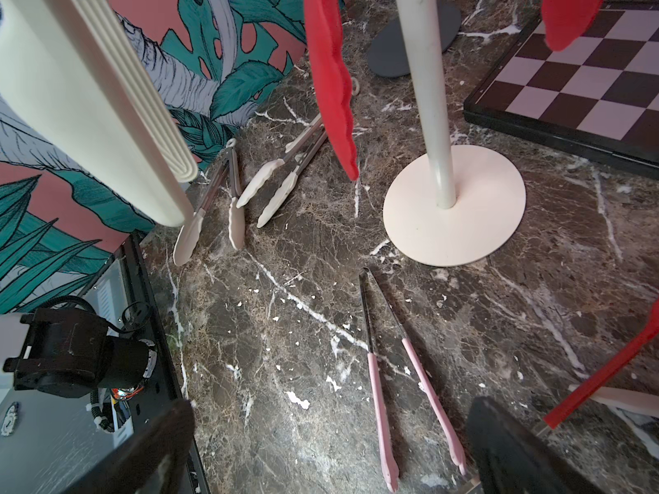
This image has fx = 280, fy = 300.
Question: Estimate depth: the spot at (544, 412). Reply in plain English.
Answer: Somewhere near 20.7 cm.

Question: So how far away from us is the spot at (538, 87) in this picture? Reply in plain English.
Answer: I'd say 28.3 cm.

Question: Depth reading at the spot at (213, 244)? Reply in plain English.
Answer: Around 46.3 cm.

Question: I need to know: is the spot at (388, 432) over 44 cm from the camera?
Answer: No.

